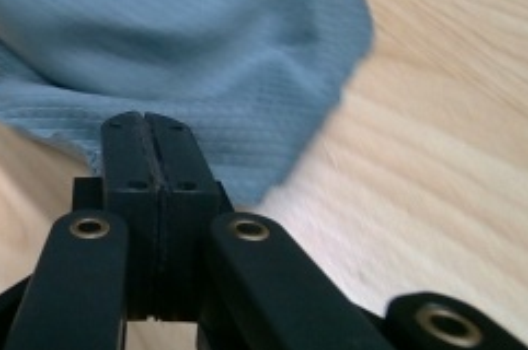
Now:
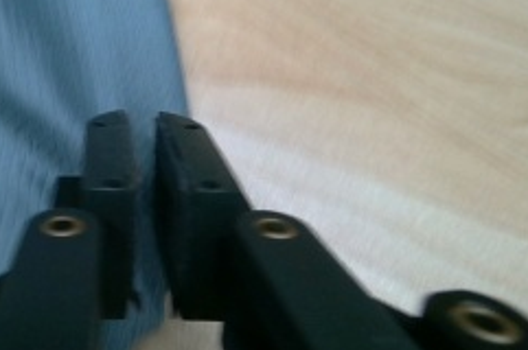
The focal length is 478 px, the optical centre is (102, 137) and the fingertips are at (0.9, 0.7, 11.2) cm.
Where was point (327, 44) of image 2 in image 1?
[411, 24]
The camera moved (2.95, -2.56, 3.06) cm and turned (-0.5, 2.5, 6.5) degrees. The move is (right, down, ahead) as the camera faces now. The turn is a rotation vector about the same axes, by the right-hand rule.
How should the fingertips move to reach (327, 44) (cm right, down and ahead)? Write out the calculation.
In image 1: (411, 24)
Lens distortion: small
Without the rotation = (411, 24) rotated by (0.5, -2.5, -6.5) degrees = (368, -10)
Shift in y = -10 - 44 = -54 px
Pixels from centre = -10 - 137 = -147 px
Depth = (focal length * move down - pixels from centre * move ahead) / shift = (478 * (-2.56) - (-147) * 3.06) / (-54) = (-1223.68 - (-449.82)) / (-54) = -773.86 / (-54) = 14.3 cm
Right of the camera = (x - centre x) * depth / focal length = (327 - 102) * 14.3 / 478 = 6.7 cm
Down from the camera = (y - centre y) * depth / focal length = (44 - 137) * 14.3 / 478 = -2.8 cm
From the fingertips = (right, down, depth) - fingertips = (6.7, -2.8, 14.3) - (0.9, 0.7, 11.2) = (5.8, -3.5, 3.1) cm
Between the fingers? no
